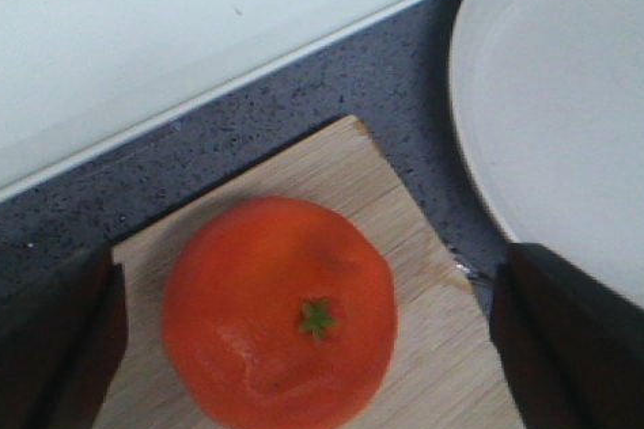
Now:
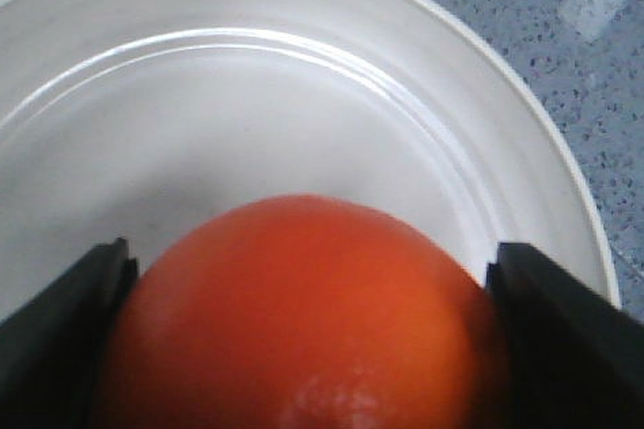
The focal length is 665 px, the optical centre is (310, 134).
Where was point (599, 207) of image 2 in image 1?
out of view
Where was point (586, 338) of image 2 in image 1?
on the gripper
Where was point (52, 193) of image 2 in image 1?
[527, 33]
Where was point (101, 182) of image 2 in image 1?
[550, 34]
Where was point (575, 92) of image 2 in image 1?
out of view
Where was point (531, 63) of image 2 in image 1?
out of view
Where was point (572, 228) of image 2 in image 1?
out of view
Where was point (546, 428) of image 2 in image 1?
on the gripper
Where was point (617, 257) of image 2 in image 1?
out of view
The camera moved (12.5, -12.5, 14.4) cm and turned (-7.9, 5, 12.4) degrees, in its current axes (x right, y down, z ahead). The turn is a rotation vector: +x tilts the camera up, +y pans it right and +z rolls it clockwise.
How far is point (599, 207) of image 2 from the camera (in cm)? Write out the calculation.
Same point in image 1: out of view, so can't triangulate
Depth ≈ 21.9 cm
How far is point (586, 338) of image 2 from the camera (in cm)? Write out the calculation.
Same point in image 1: it moves with the camera, so can't triangulate
Depth ≈ 8.5 cm
